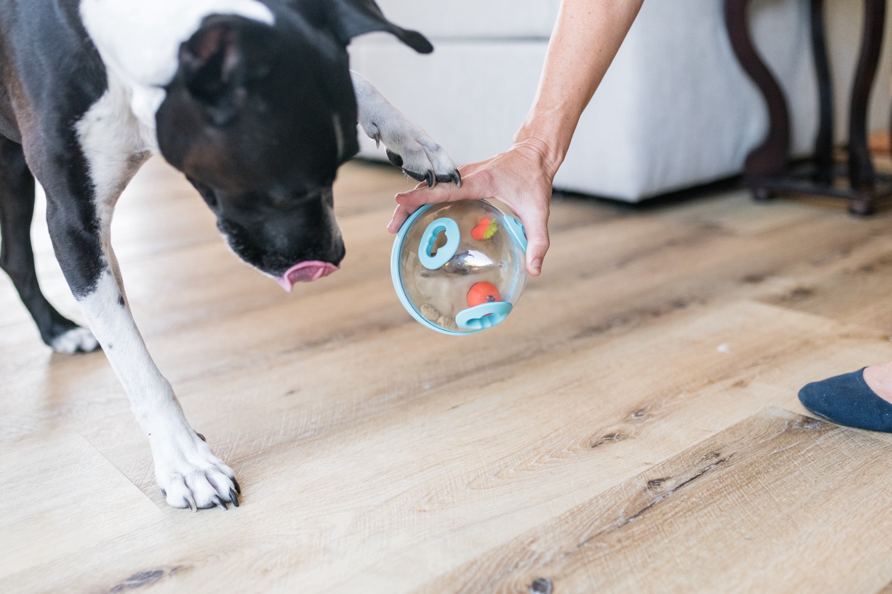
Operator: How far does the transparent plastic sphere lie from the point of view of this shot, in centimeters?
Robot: About 95.2cm
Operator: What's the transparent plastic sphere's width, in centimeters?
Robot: About 11.8cm
